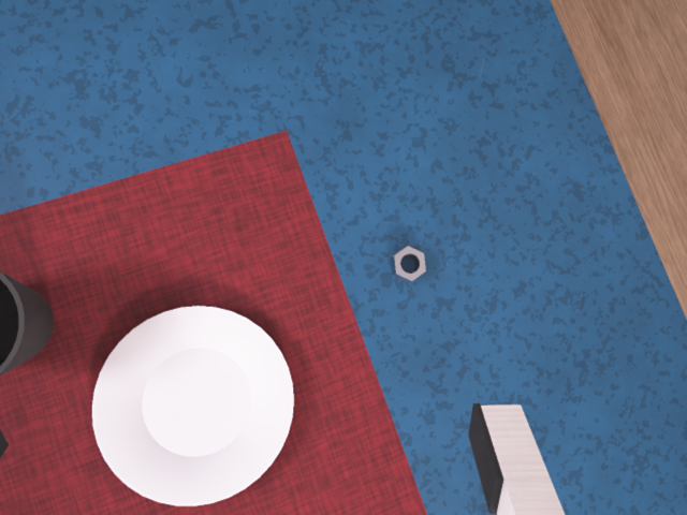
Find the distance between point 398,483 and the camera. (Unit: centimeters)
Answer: The camera is 41.6 centimeters from point 398,483.
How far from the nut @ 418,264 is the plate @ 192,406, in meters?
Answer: About 0.211 meters.
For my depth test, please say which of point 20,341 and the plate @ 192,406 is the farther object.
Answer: I think the plate @ 192,406.
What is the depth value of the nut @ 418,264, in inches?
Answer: 17.0 inches or so.
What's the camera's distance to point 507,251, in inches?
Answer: The camera is 17.9 inches from point 507,251.
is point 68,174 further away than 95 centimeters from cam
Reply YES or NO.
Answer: NO
